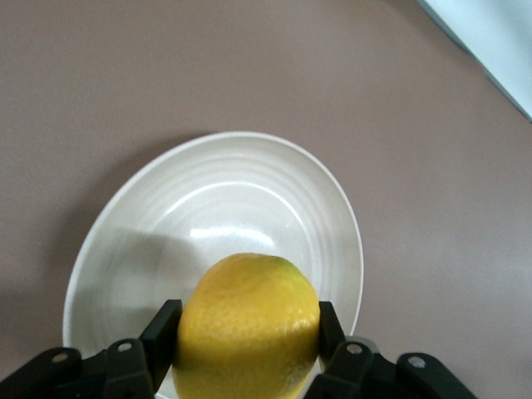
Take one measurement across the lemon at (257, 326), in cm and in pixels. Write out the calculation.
Actual size ≈ 5.8 cm
Edge pixels: (179, 326), (318, 326)
Size in the image = 318 - 179 = 139 px
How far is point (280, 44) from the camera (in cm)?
23.2
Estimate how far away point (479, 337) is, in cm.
41.2
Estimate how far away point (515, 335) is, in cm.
47.5
